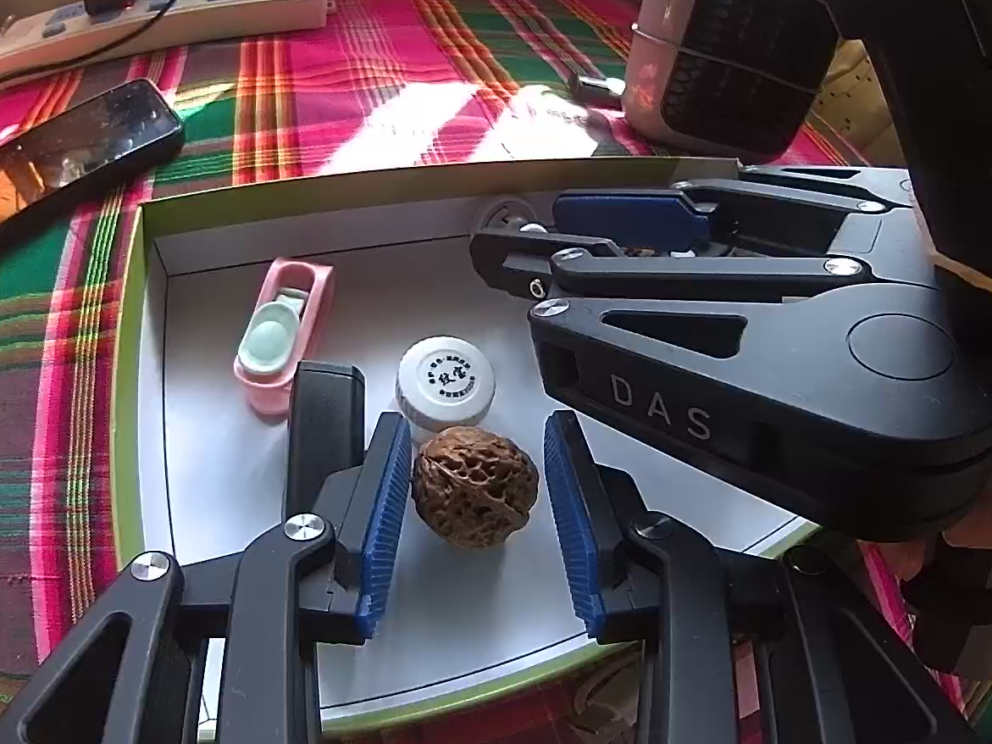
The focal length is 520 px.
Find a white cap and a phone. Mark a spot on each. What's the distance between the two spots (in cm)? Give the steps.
White cap: pixel (444, 381), depth ≈ 13.7 cm
Phone: pixel (91, 147), depth ≈ 18.3 cm
Gap across the image ≈ 18.8 cm
Depth gap = 18.3 − 13.7 = 4.6 cm
Straight-line distance = √(gap across the image² + depth gap²) = √(18.8² + 4.6²) = 19.4 cm
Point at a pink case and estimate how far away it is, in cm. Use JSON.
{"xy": [270, 392], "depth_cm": 12.9}
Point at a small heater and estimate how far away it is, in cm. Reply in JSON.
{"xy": [736, 36], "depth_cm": 21.4}
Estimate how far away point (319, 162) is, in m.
0.213
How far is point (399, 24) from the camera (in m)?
0.323
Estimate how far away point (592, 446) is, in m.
0.153
